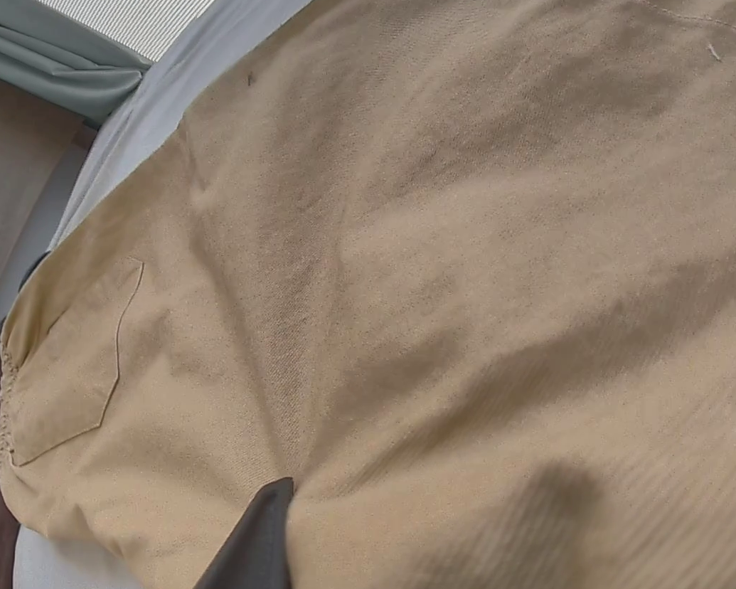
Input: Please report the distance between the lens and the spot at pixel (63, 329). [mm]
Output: around 180mm
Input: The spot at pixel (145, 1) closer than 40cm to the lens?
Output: nope
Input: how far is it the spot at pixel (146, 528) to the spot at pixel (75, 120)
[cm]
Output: around 145.9cm
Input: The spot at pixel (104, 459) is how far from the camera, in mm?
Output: around 124mm
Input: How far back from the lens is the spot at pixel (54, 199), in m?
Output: around 0.841m
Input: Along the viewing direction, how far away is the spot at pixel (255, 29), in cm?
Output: around 30.4cm
